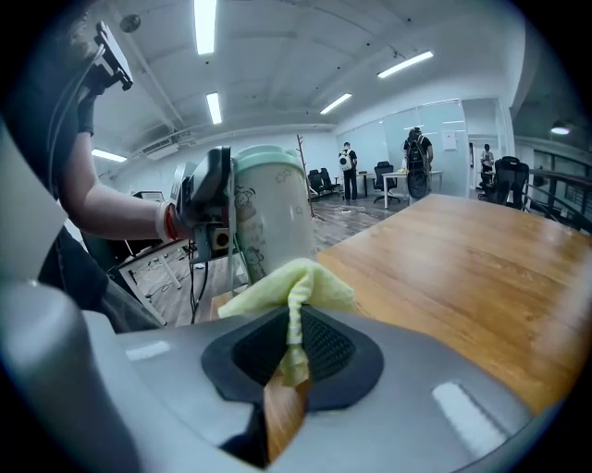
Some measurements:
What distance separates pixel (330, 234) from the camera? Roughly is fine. Roughly 224 centimeters.
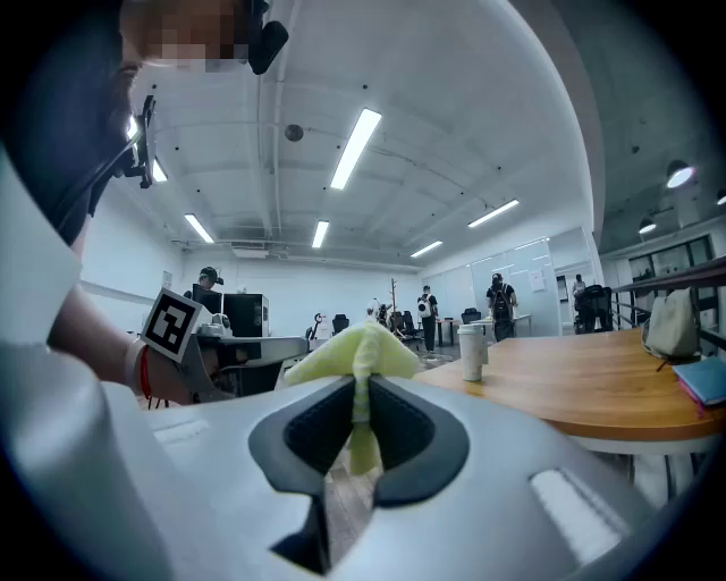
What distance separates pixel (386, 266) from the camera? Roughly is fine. Roughly 580 centimeters.
